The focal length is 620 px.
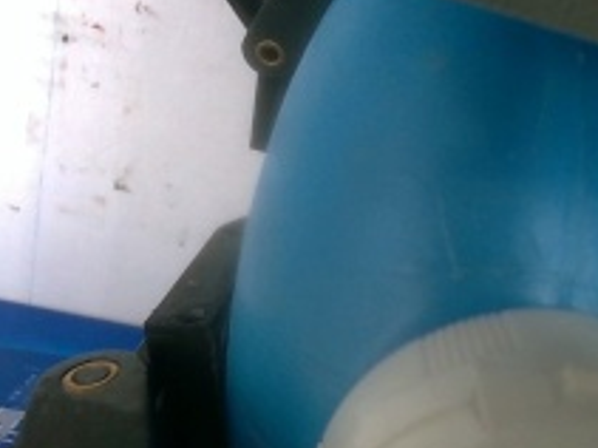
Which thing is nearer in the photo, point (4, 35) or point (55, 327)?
point (4, 35)

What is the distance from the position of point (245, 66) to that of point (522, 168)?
265mm

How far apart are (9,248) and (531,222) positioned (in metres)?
0.345

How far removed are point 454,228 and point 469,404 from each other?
0.061 feet

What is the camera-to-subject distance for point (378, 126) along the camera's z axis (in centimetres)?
6.6

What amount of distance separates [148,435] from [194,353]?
0.052 ft

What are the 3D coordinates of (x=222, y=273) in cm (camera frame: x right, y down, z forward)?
(-1.1, 0.7, 9.2)

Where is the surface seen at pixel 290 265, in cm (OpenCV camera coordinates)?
(-0.1, 0.5, 7.1)

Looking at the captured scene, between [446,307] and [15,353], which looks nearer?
[446,307]

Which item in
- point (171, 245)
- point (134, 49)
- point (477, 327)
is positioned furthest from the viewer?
point (171, 245)

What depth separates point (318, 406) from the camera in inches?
2.70

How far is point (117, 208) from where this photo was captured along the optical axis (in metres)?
0.341

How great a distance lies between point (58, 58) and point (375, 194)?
0.963ft

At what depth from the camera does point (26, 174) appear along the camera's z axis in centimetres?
34.0

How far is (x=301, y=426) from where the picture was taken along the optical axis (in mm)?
70

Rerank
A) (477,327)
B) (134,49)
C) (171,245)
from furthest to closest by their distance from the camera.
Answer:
(171,245) > (134,49) > (477,327)

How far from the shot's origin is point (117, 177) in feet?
1.101

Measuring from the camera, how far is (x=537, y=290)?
0.195ft

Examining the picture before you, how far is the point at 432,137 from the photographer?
0.206 ft

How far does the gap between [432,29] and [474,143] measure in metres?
0.013

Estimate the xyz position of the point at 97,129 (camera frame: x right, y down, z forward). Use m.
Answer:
(-0.100, -0.049, 0.328)

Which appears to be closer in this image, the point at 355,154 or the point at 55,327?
the point at 355,154

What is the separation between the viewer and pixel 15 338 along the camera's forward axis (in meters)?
0.330
